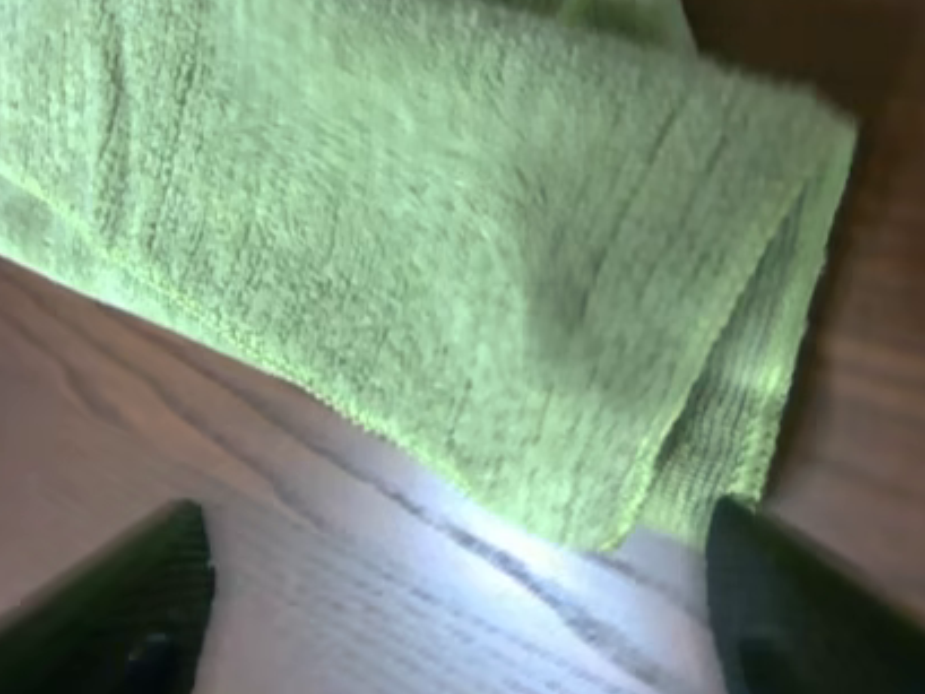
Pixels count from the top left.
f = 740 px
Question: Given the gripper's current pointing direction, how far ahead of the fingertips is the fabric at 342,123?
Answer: roughly 7.5cm

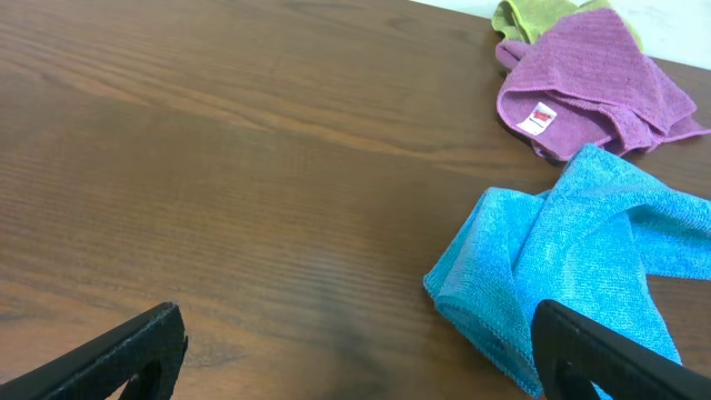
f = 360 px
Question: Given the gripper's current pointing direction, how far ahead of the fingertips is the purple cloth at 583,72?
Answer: roughly 28.3cm

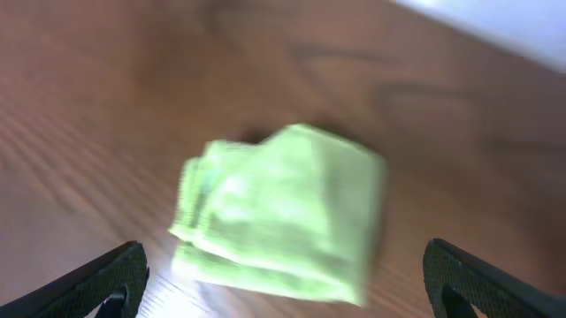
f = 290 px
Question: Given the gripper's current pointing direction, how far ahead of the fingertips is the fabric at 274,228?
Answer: roughly 9.9cm

